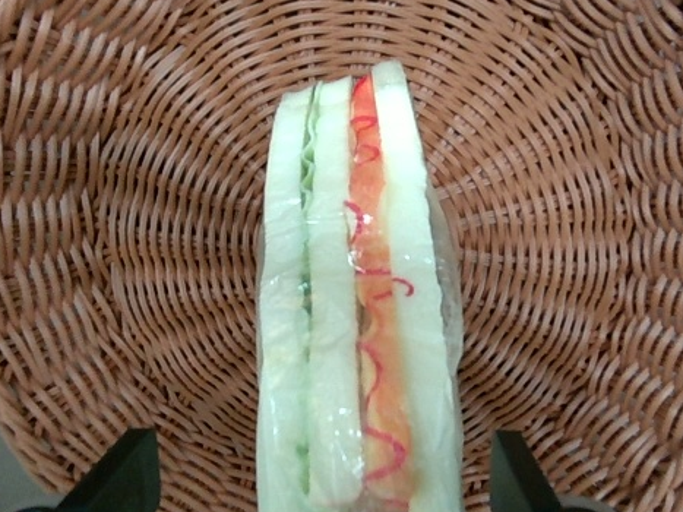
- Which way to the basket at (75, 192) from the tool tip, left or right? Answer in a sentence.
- To line up with the basket at (75, 192), the gripper must shift left.
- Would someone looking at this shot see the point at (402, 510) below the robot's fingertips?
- Yes.
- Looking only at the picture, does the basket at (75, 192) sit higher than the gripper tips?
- Yes.
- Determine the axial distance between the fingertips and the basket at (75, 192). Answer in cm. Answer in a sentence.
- In the pointing direction, the distance still to close between the jaws and the basket at (75, 192) is 7.8cm.
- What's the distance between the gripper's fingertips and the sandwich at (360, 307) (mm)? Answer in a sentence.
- The separation between the fingertips and the sandwich at (360, 307) measures 43mm.
